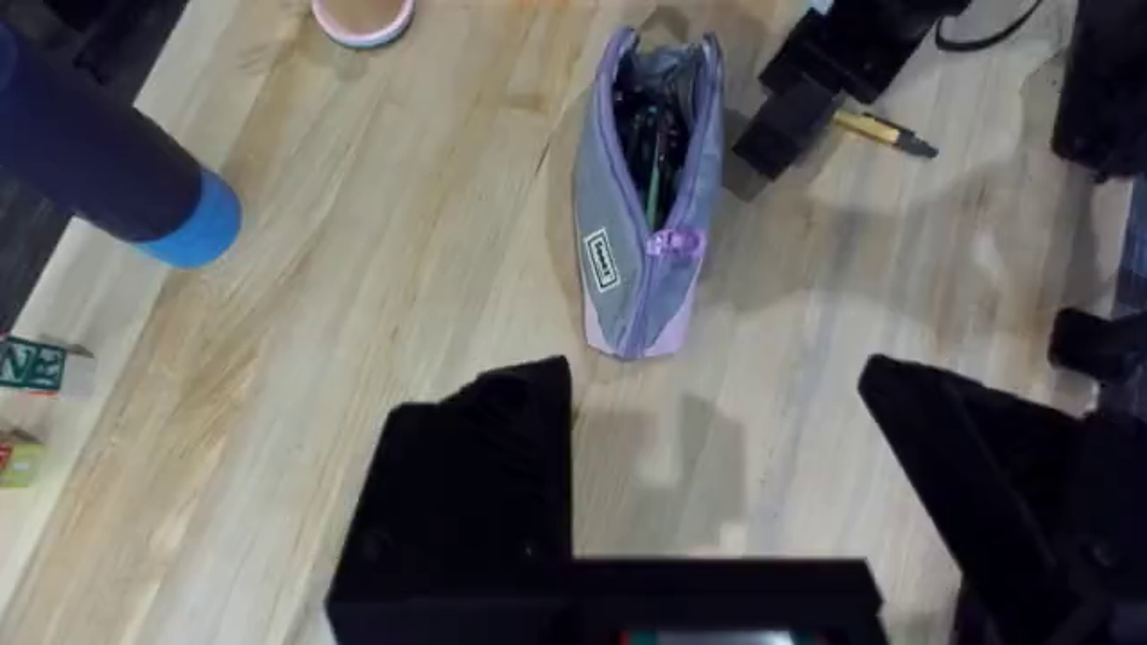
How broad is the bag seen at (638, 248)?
3.6 inches
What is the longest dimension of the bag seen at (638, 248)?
8.9 inches
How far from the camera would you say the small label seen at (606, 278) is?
17.2 inches
